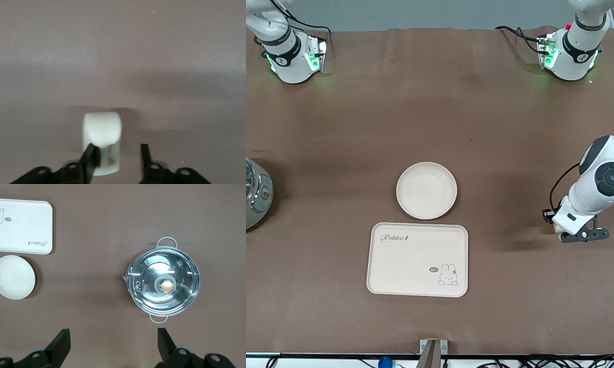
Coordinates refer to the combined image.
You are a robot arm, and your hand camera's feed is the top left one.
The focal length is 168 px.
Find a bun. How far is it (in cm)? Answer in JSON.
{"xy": [102, 129], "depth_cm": 14.5}
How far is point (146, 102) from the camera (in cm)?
19.3
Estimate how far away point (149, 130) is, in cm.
19.8
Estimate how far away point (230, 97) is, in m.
0.19
